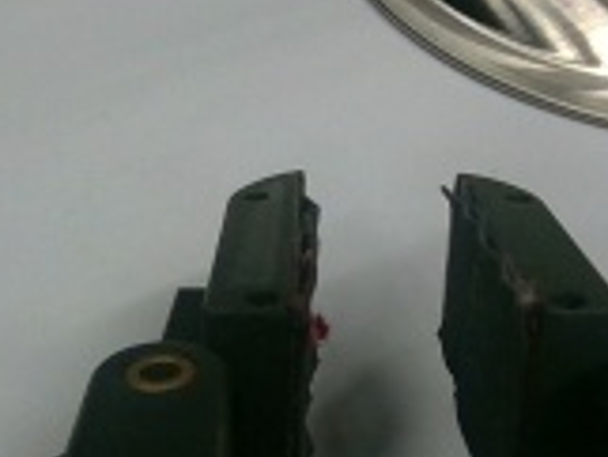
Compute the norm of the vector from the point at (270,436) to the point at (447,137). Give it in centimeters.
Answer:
8.6
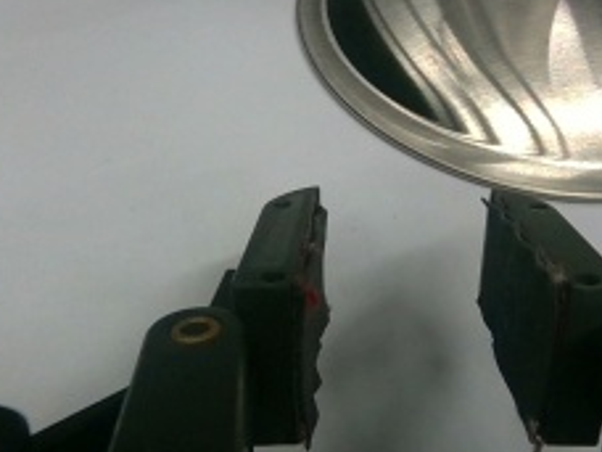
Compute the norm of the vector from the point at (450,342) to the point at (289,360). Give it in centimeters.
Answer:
5.4
